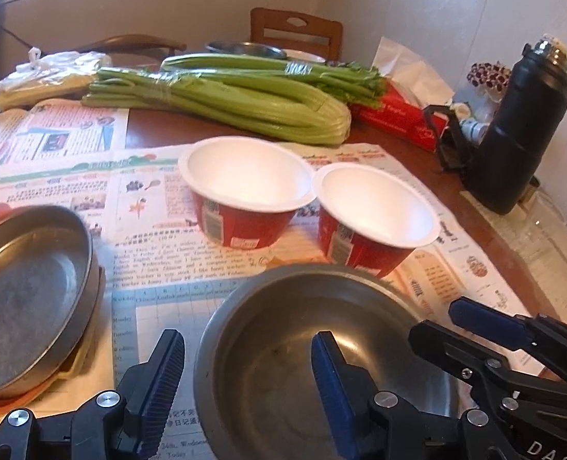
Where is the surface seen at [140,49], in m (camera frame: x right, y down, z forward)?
(-0.549, -0.749, 1.044)

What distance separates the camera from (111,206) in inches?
9.87

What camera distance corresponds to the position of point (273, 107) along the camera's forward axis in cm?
38.0

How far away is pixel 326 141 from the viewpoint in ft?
1.326

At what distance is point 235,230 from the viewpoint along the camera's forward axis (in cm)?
22.6

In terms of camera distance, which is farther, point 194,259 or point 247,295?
point 194,259

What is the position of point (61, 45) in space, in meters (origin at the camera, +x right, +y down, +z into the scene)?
(-0.866, -0.786, 0.899)

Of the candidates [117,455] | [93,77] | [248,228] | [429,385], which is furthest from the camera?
[93,77]

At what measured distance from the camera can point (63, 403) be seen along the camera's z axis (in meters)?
0.127

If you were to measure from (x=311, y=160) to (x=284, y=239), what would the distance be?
15.1 cm

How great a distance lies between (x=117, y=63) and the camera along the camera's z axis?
106.8 cm

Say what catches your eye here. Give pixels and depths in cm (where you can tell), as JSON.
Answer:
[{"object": "steel plate", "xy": [15, 294], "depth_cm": 14.6}, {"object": "red tissue box", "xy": [406, 109], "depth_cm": 48.3}, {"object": "plastic bag", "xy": [51, 73], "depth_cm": 38.3}, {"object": "chair", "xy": [296, 29], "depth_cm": 113.8}, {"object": "black thermos", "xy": [520, 124]}, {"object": "steel bowl", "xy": [309, 387]}]

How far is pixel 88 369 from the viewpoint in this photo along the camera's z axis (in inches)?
5.80

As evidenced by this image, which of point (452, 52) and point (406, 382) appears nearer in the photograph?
point (406, 382)

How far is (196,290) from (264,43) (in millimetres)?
1196

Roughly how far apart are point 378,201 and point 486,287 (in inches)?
6.06

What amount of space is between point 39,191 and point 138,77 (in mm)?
238

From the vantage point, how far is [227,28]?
1198mm
